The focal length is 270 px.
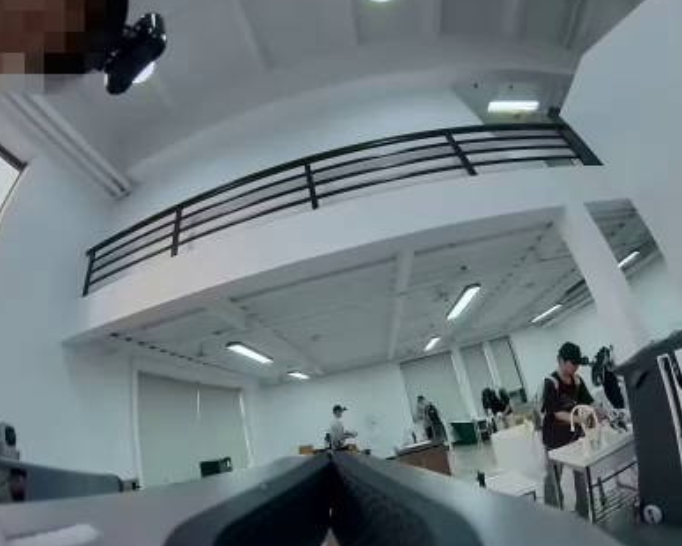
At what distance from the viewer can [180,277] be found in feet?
6.970

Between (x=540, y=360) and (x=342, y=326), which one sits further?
(x=540, y=360)

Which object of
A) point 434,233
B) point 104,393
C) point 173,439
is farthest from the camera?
point 173,439

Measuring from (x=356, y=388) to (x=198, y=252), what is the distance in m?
4.092

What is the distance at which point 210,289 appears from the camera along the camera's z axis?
6.776ft

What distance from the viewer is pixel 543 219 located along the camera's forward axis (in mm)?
2074

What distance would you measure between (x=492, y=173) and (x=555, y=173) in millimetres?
652

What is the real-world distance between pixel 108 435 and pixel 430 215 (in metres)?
4.256

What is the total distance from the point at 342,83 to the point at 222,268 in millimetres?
2892

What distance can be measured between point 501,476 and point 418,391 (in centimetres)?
364.7

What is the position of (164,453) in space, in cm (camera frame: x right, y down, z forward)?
(-263.8, 255.8, 288.2)

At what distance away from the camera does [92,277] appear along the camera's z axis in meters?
2.682

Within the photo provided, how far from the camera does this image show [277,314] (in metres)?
3.255

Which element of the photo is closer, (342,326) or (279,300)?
(279,300)

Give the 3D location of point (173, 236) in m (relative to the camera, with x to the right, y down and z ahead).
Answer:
(-1.754, -0.435, 2.565)

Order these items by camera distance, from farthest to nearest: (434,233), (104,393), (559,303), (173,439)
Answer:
1. (559,303)
2. (173,439)
3. (104,393)
4. (434,233)

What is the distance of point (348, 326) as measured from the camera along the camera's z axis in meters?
4.087

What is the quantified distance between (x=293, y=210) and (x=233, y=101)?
1977mm

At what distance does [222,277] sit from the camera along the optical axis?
2.051m

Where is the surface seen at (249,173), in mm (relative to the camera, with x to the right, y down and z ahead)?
(-1021, -1153, 2922)

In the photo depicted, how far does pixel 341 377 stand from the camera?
512.9 centimetres

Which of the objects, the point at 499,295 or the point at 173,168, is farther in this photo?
the point at 499,295

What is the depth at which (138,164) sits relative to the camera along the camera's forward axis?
337.0cm
